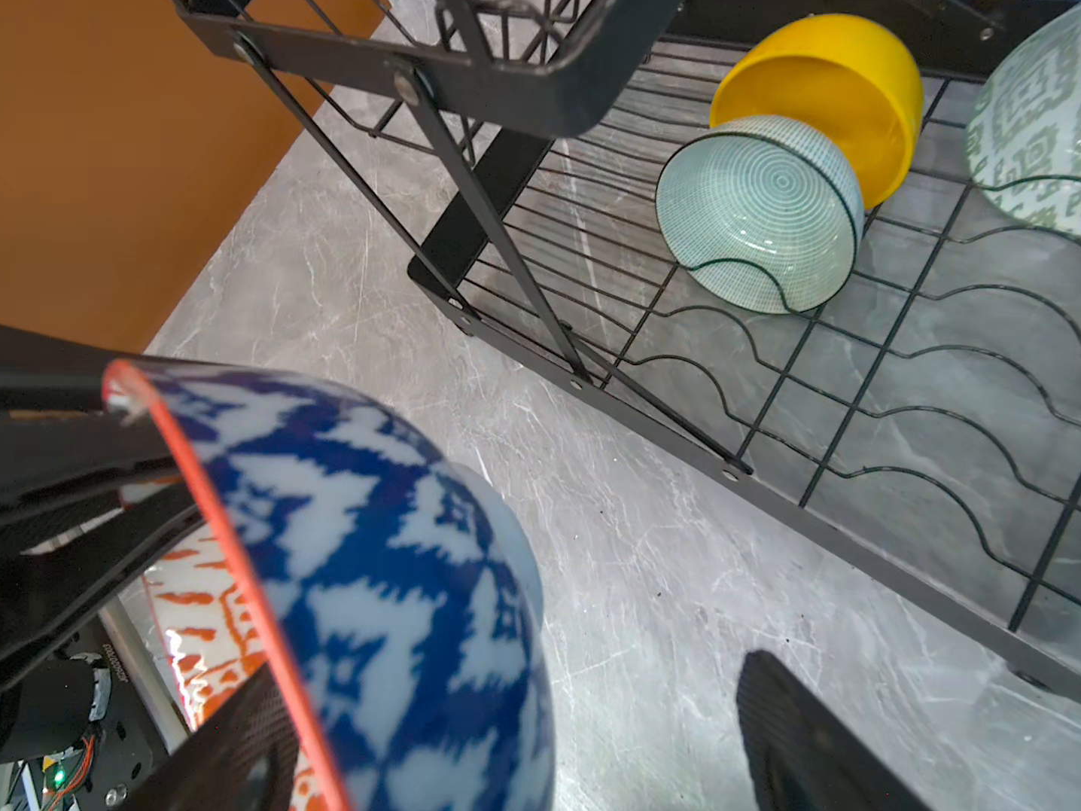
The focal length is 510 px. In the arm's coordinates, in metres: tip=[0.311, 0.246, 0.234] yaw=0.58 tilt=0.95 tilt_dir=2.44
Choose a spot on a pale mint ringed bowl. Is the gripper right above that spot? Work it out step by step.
Pale mint ringed bowl: pixel (759, 193)
Where the gripper would land: (522, 677)
Offset right in the picture ≈ 0.086 m
Offset up in the picture ≈ 0.234 m
Picture right, in the arm's axes = (cos(yaw), sin(yaw)) = (cos(0.58), sin(0.58)) = (0.836, 0.548)
Picture up, in the arm's axes = (-sin(yaw), cos(yaw)) = (-0.548, 0.836)
Move = offset right · picture right + offset up · picture up = 0.086 · (0.836, 0.548) + 0.234 · (-0.548, 0.836) = (-0.056, 0.243) m
Target = tip + move = (0.311, 0.246) + (-0.056, 0.243) = (0.255, 0.489) m
Distance to move = √((-0.056)² + 0.243²) = 0.249 m
Lined up (within 0.02 m)? 0.249 ≥ 0.02, so no
